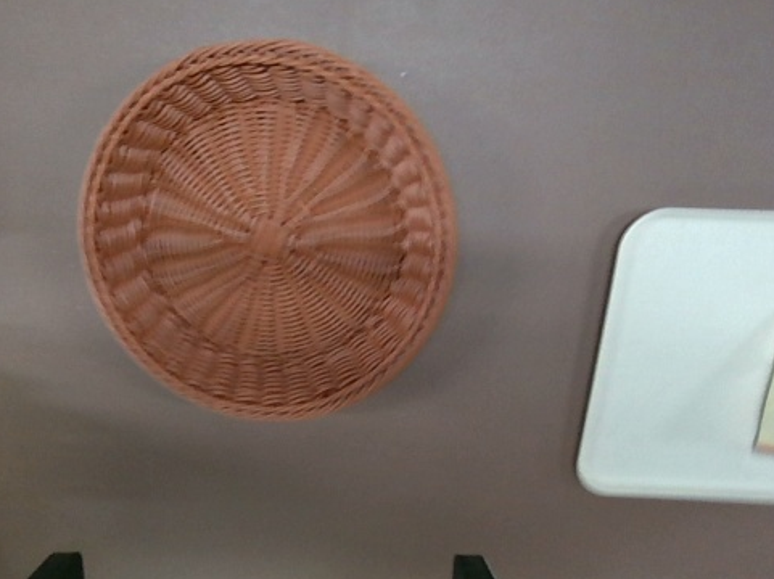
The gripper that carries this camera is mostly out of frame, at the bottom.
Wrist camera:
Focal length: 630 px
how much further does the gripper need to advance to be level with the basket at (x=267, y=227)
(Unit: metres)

0.379

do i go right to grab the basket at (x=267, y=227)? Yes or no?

No

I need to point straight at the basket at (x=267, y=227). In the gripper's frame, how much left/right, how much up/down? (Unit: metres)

0.029 left, then 0.105 up

